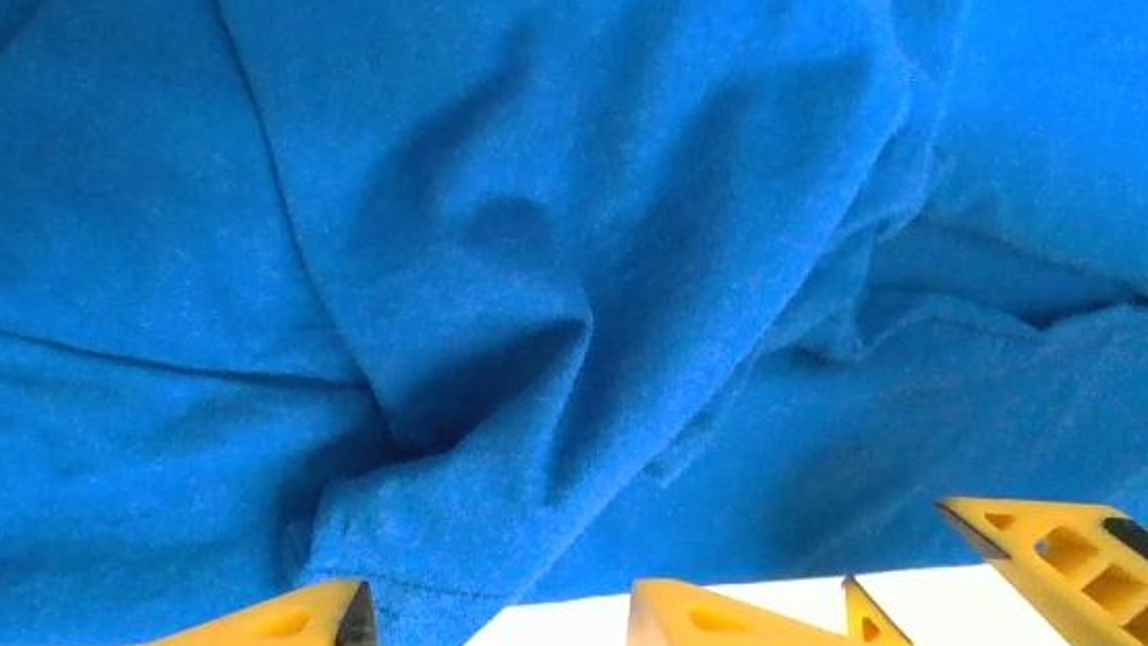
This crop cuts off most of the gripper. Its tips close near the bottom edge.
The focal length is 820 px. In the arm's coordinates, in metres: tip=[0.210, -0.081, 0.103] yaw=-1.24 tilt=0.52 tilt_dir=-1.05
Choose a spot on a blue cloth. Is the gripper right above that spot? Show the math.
Blue cloth: at (469, 216)
Where the gripper would land: (291, 369)
Error right in the picture ≈ 0.038 m
Error up in the picture ≈ 0.027 m
Picture right, in the arm's axes = (cos(yaw), sin(yaw)) = (cos(-1.24), sin(-1.24)) = (0.325, -0.946)
Picture up, in the arm's axes = (-sin(yaw), cos(yaw)) = (0.946, 0.325)
Move = error right * picture right + error up * picture up = 0.038 * (0.325, -0.946) + 0.027 * (0.946, 0.325) = (0.038, -0.027) m
Goal = tip + move = (0.210, -0.081) + (0.038, -0.027) = (0.248, -0.108) m
Distance to move = sqrt(0.038^2 + (-0.027)^2) = 0.047 m
Lined up (within 0.02 m)? 0.047 >= 0.02, so no
